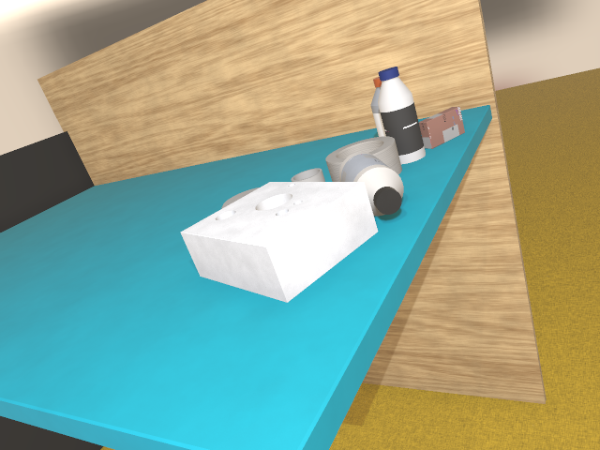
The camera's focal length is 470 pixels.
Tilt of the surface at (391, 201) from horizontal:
90 deg
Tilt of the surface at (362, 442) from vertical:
90 deg
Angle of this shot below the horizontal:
20 deg
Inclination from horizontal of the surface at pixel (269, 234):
0 deg
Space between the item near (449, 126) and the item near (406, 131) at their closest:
1.4 cm
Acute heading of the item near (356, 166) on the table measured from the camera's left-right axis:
84 deg
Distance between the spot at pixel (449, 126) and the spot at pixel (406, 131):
10.2 cm
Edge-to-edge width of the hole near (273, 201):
4.7 cm
